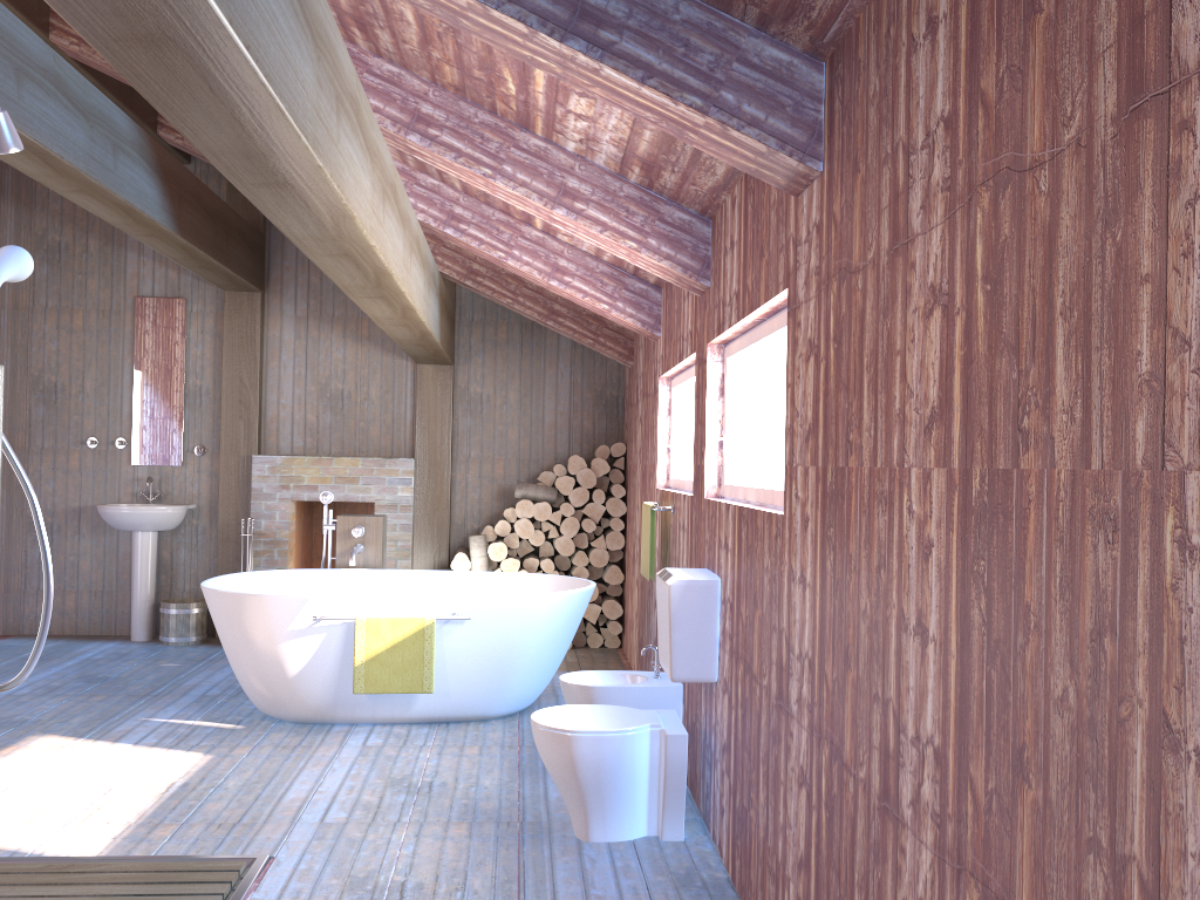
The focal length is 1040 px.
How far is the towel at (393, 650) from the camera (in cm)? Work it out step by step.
Edge pixels: (354, 655), (434, 655)
True span: about 37.4 cm
Span in pixels = 434 - 354 = 80 px
Distance from the camera = focal length * true span / span in pixels = 1040 * 37.4 / 80 = 486.2 cm
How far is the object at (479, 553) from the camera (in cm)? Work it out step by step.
Edge pixels: (477, 535), (480, 570)
True span: about 24.7 cm
Span in pixels = sqrt((480 - 477)^2 + (570 - 535)^2) = 35 px
Distance from the camera = focal length * true span / span in pixels = 1040 * 24.7 / 35 = 733.9 cm
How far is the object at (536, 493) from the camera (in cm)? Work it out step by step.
Edge pixels: (514, 490), (559, 496)
True span: about 31.6 cm
Span in pixels = sqrt((559 - 514)^2 + (496 - 490)^2) = 45 px
Distance from the camera = focal length * true span / span in pixels = 1040 * 31.6 / 45 = 730.3 cm
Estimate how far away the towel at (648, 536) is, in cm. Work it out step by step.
Edge pixels: (650, 501), (646, 579)
True span: about 37.7 cm
Span in pixels = sqrt((650 - 646)^2 + (579 - 501)^2) = 78 px
Distance from the camera = focal length * true span / span in pixels = 1040 * 37.7 / 78 = 502.7 cm
